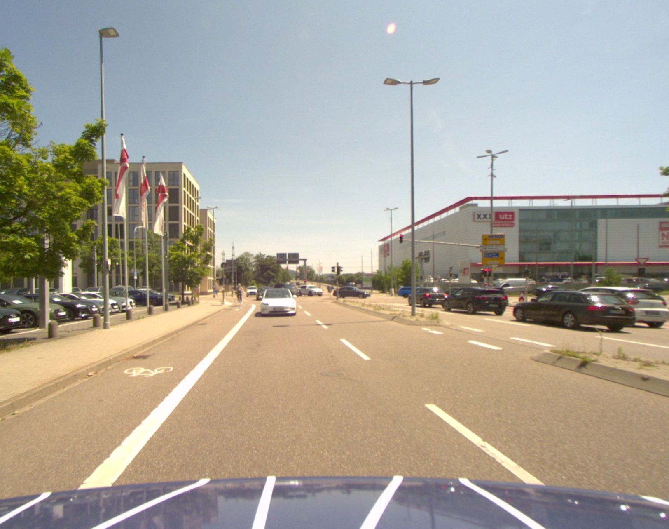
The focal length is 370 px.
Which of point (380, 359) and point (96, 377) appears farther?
point (380, 359)

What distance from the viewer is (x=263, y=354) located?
8.98 m

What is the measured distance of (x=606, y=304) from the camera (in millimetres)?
15672

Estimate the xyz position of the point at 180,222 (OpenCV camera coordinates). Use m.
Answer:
(-31.39, -8.43, 71.67)

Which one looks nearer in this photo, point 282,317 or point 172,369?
point 172,369

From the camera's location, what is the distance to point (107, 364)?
7.10 metres

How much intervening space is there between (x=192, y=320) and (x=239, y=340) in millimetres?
6441

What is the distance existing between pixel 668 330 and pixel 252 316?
18111 millimetres

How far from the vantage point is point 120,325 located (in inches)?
535

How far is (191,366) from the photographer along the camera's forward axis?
7571mm

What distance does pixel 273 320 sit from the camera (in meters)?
17.5

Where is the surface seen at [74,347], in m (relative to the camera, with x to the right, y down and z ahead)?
(-6.77, 2.14, 8.60)

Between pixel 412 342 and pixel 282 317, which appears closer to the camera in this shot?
pixel 412 342

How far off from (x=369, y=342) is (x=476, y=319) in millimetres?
9579

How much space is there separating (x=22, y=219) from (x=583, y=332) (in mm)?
18143

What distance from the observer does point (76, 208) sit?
808 centimetres

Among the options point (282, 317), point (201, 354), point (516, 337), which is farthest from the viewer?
point (282, 317)

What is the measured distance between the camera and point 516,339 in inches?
467

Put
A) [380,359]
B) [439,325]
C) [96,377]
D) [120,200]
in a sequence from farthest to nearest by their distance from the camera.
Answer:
[120,200]
[439,325]
[380,359]
[96,377]

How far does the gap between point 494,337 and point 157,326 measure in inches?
467

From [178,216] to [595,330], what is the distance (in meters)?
70.7

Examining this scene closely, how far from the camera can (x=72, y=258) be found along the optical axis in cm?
936

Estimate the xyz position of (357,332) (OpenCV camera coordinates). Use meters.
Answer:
(0.65, 2.37, 13.16)
